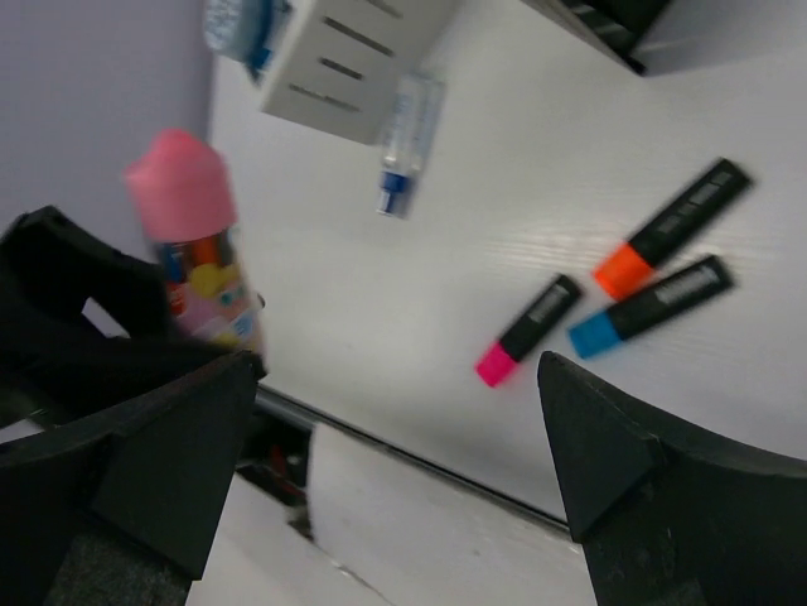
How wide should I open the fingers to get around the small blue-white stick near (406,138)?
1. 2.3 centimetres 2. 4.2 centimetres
2. 4.2 centimetres
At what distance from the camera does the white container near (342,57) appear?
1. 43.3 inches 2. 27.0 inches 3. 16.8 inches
3. 16.8 inches
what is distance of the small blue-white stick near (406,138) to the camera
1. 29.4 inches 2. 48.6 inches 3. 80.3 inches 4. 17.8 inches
4. 17.8 inches
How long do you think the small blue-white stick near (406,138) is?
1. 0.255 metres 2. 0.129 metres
2. 0.129 metres
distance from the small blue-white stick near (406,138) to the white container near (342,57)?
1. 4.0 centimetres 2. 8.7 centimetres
2. 8.7 centimetres
